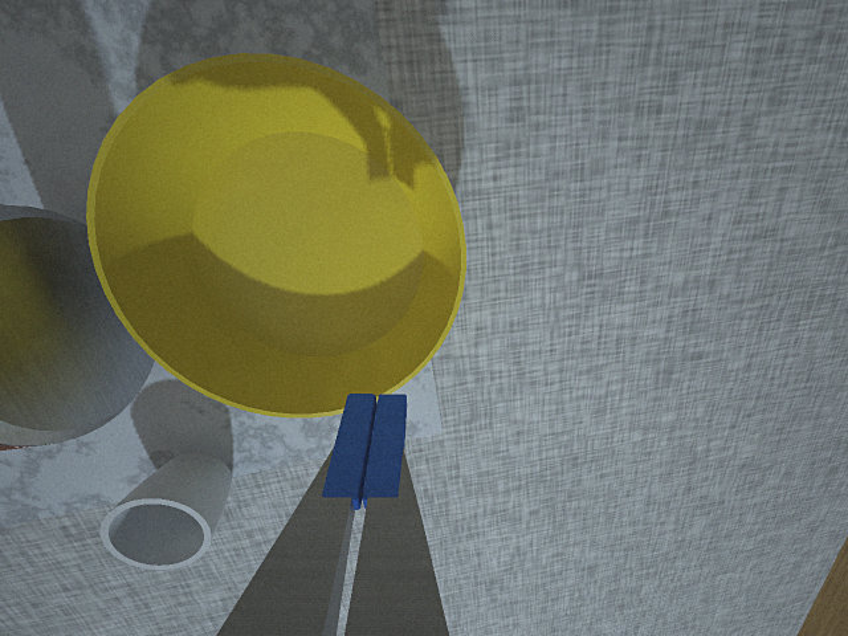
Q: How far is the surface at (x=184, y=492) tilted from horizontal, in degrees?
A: 85
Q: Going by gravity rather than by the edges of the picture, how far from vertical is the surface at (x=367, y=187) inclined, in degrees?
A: 90
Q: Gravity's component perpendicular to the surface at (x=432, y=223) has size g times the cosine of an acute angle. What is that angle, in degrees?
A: 66
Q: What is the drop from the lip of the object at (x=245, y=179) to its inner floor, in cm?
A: 3.7
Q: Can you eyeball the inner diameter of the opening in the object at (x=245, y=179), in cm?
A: 13.4
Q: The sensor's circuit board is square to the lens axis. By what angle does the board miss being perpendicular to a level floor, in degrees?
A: 70
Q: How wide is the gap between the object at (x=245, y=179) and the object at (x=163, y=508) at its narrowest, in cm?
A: 6.8
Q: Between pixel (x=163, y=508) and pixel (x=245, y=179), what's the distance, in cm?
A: 19.8
